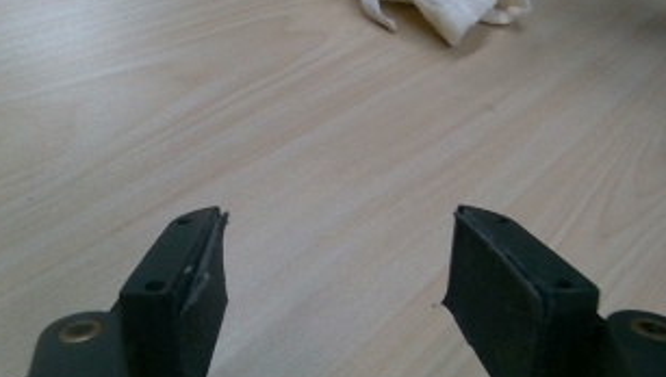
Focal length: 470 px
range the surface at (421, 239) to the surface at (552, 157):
9.5 centimeters
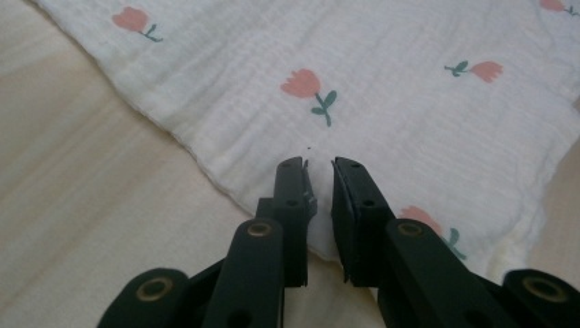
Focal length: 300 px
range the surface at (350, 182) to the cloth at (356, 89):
6.4 centimeters
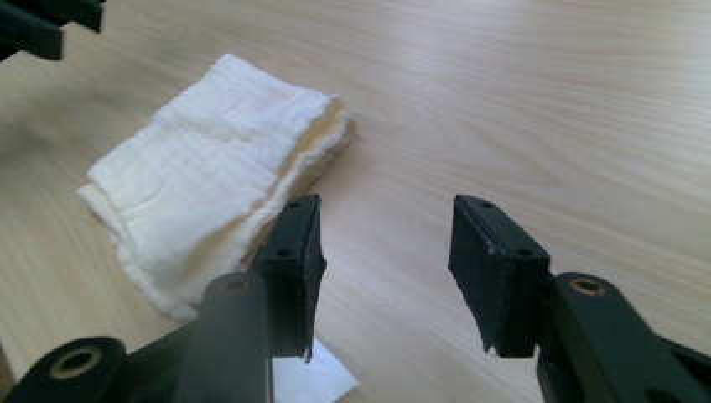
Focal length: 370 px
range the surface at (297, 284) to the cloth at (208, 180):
15.9 centimeters
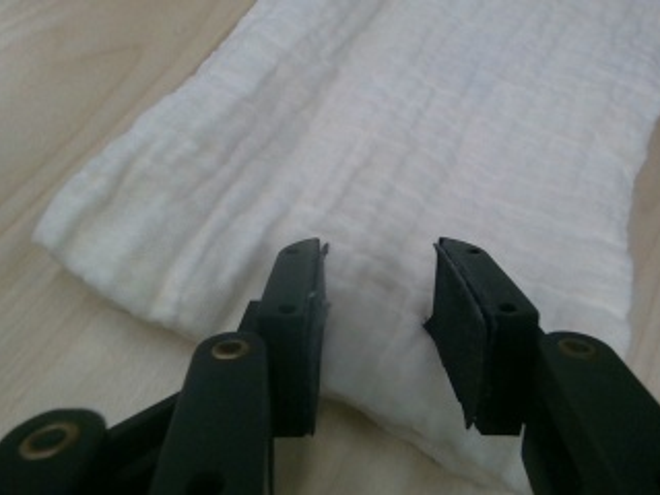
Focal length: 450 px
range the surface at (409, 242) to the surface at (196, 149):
6.3 centimeters
